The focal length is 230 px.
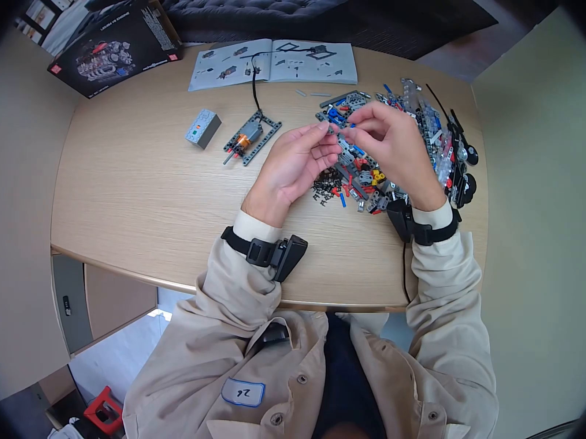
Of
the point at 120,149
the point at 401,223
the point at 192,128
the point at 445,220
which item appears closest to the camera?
the point at 445,220

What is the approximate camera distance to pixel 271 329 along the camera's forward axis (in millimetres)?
320

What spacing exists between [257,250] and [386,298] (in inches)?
10.04

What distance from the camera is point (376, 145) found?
0.794ft

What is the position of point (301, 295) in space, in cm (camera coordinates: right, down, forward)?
(1.5, 13.1, 37.0)

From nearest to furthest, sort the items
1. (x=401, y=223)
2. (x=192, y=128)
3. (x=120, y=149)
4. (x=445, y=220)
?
(x=445, y=220) < (x=401, y=223) < (x=192, y=128) < (x=120, y=149)

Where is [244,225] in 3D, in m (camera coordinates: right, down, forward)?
(-0.064, 0.007, 0.294)

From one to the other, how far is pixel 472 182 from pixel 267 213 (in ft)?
1.438

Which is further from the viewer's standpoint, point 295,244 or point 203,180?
point 203,180

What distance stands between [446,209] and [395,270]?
0.533 feet

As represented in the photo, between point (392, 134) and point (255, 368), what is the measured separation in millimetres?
316

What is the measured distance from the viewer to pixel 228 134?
382mm

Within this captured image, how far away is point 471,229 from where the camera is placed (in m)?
0.372

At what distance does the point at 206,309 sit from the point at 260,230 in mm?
134

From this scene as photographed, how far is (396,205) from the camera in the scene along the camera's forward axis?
308 mm

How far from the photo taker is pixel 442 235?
24.5 cm

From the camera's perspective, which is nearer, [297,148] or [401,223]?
[297,148]

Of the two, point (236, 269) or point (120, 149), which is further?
point (120, 149)

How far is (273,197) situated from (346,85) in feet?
0.962

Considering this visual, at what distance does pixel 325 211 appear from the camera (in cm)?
37.5

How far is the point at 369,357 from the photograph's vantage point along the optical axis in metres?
0.251

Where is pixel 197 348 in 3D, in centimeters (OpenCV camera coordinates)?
(-10.9, 14.7, 20.9)

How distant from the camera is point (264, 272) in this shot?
12.12 inches
